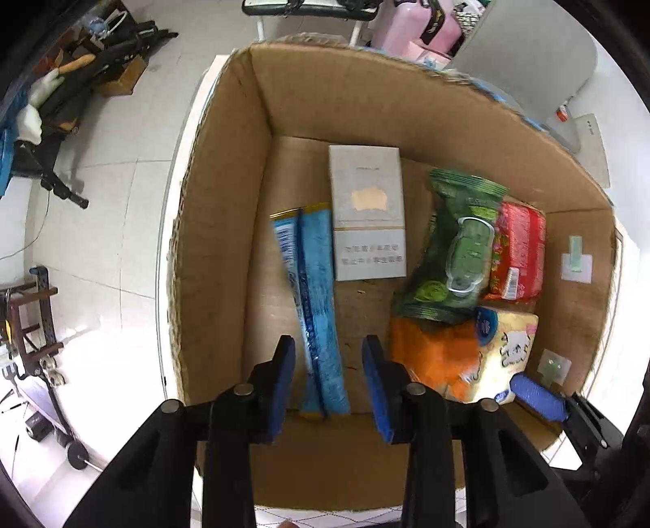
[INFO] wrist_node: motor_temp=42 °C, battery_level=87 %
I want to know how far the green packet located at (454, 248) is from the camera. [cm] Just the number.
16.2

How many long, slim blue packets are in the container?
There are two long, slim blue packets.

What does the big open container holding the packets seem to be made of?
It seems to be made of brown cardboard.

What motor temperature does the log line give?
42 °C

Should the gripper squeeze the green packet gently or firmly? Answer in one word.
Gently

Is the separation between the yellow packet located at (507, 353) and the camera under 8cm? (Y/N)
N

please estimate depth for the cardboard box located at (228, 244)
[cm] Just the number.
13.4

